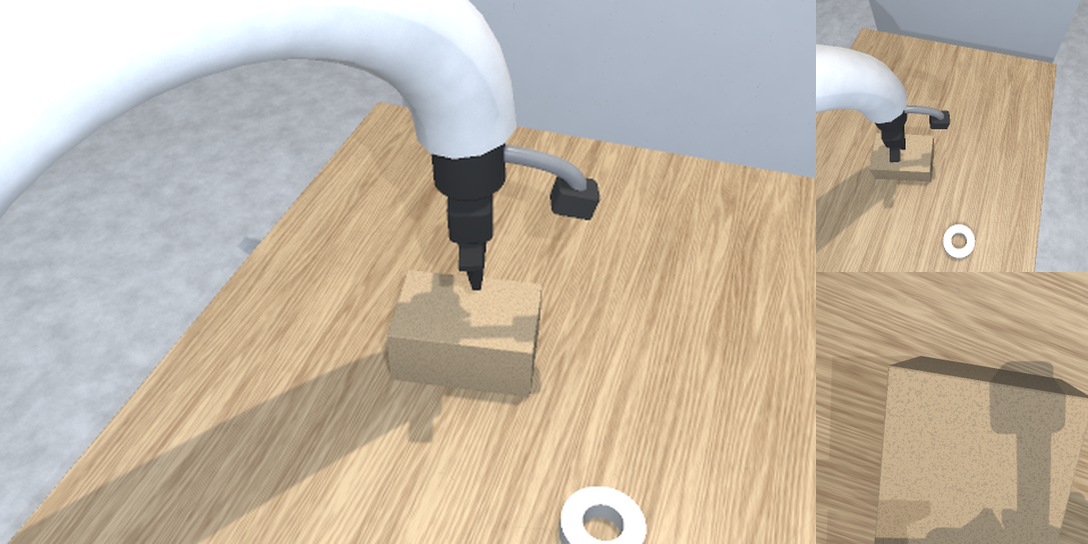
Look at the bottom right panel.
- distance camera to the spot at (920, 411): 5.1 in.
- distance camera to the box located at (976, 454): 5.1 in.
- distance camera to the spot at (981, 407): 4.9 in.
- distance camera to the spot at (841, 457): 8.2 in.
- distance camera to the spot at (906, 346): 7.3 in.
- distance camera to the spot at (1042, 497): 5.2 in.
